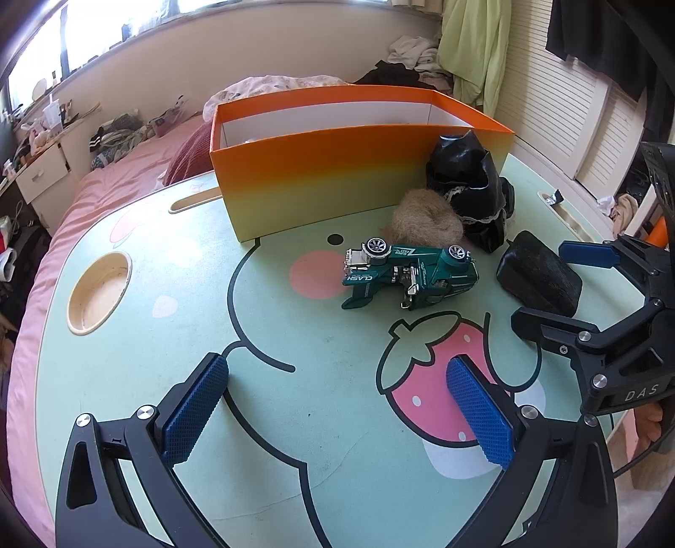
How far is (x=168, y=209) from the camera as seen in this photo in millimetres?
194

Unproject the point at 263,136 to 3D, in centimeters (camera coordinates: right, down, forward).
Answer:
(-7.1, -14.2, 21.6)

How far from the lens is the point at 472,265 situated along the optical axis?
121 mm

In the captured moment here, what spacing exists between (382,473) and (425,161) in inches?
7.21

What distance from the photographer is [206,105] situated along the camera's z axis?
54.0cm

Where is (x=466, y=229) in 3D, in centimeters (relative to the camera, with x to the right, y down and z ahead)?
(9.0, -3.7, 15.9)

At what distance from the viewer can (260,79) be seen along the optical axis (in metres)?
0.507

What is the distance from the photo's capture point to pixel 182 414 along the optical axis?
0.065 meters

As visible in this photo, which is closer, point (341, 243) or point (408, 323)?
point (408, 323)

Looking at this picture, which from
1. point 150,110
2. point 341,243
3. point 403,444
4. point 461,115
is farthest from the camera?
point 150,110

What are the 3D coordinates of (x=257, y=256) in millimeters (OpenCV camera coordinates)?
(-48, -16, 155)

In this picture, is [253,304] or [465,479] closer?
[465,479]

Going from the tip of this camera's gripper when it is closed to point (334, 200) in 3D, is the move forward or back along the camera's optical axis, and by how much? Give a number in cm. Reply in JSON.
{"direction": "forward", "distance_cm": 3.2}

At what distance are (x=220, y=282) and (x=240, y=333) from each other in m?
0.038

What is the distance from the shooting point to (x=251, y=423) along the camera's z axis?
0.312 ft

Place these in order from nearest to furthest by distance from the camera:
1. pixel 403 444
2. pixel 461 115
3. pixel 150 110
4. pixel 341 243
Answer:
pixel 403 444 < pixel 341 243 < pixel 461 115 < pixel 150 110

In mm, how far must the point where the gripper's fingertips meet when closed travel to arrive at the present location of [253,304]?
50

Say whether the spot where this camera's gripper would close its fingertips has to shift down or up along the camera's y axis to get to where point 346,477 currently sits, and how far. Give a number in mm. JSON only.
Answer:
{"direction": "down", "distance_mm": 43}

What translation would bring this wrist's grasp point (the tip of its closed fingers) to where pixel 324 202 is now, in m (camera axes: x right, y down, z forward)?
(-0.007, -0.086, 0.031)

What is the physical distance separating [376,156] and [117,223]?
25.1cm

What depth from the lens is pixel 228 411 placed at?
0.098m

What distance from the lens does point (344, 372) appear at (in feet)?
0.366

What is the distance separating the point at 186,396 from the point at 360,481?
0.242ft

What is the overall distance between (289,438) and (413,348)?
70 mm

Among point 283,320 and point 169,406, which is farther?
point 283,320

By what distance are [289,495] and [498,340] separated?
127 millimetres

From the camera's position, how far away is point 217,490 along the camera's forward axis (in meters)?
0.074
